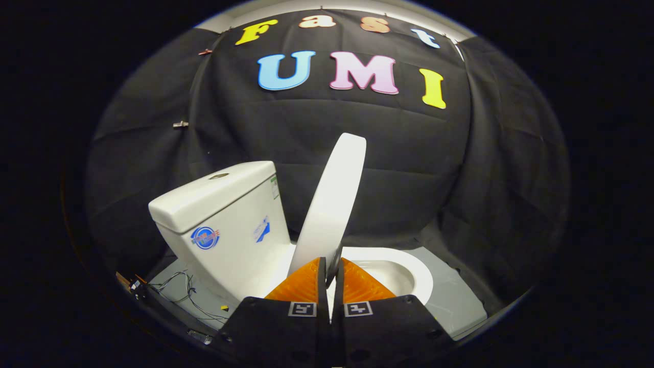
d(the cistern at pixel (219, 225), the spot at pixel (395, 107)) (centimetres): 84
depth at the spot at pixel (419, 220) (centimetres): 92
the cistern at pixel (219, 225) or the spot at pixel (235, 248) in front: cistern at pixel (219, 225)
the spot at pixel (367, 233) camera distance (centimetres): 93
